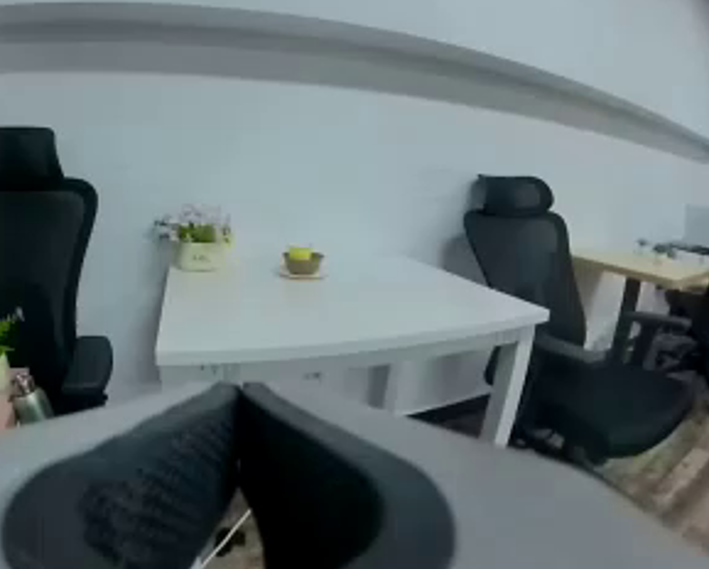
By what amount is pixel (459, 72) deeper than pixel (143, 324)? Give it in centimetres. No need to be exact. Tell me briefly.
Around 29 centimeters, I think.
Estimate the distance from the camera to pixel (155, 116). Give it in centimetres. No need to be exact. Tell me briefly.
Somewhere near 88 centimeters.
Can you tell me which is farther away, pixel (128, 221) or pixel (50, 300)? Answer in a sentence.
Pixel (128, 221) sits farther back.
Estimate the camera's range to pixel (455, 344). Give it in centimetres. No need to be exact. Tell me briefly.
About 76 centimeters from the camera.
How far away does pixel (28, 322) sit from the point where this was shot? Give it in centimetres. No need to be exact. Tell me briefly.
73 centimeters, roughly.
